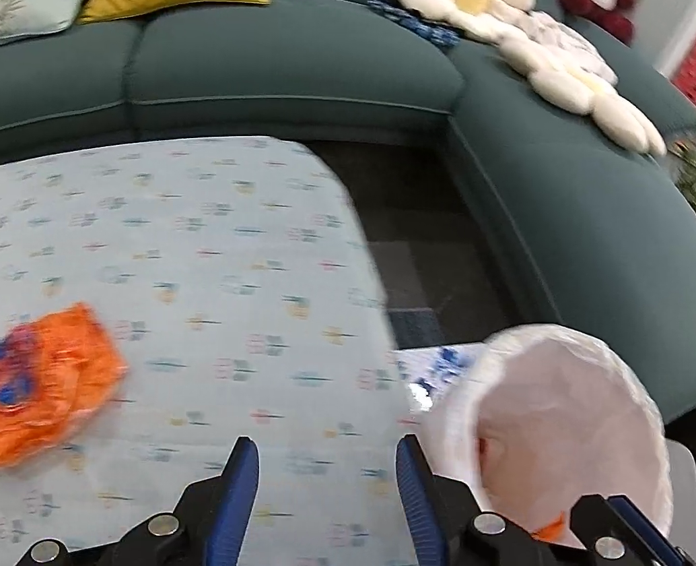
Please compute the straight-line distance between the surface at column 626, row 250 and the surface at column 228, row 163. Roughly is fine.
Answer: approximately 597 mm
Compute the norm of the vector from the surface at column 486, row 436 to the surface at column 400, row 151. Roughly is fine.
Answer: approximately 953 mm
Find the depth of the surface at column 250, row 422. Roughly is fine.
Answer: approximately 242 mm
Which one is closer to the lens, the surface at column 30, row 275 or the surface at column 228, row 163, in this image?
Answer: the surface at column 30, row 275
Estimate how far the surface at column 161, row 368 lies from the surface at column 250, row 422 in the physical scene. Roughly is fine.
Answer: approximately 69 mm
